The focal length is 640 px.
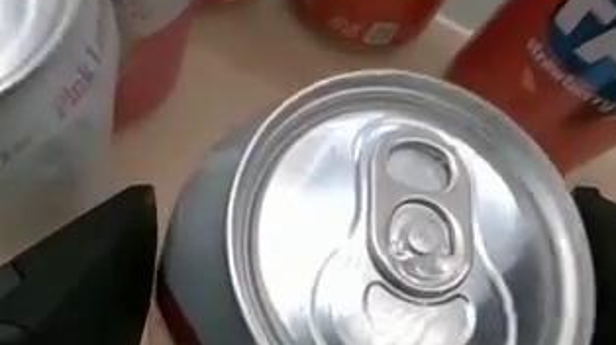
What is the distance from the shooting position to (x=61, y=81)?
0.090 meters

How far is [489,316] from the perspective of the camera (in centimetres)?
8.4

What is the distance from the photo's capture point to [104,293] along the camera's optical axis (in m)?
0.080

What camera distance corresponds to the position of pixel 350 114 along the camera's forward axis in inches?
3.59

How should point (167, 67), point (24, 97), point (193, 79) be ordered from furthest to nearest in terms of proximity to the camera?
1. point (193, 79)
2. point (167, 67)
3. point (24, 97)

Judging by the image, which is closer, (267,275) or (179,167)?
(267,275)

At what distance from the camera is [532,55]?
19.9 centimetres

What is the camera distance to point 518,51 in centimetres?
20.4

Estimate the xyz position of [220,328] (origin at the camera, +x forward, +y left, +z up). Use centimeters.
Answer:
(8.2, 1.1, -1.9)

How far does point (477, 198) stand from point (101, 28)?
0.063 m

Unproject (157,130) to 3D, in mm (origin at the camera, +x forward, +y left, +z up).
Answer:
(216, 51, 15)

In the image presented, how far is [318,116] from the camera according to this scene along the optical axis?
0.090 meters

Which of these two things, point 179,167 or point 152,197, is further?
point 179,167

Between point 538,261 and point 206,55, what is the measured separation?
17.0cm

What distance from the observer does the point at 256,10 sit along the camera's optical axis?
0.809ft

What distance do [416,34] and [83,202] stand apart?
0.163m

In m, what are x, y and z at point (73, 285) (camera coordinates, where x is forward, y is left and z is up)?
(0.071, 0.026, -0.012)

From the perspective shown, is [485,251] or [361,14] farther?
[361,14]

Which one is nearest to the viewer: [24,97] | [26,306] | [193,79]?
[26,306]

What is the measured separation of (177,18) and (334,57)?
9.2 cm

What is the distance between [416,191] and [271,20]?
0.570 feet

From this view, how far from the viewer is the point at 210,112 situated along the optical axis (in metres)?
0.225

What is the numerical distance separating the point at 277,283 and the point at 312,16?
18.1cm
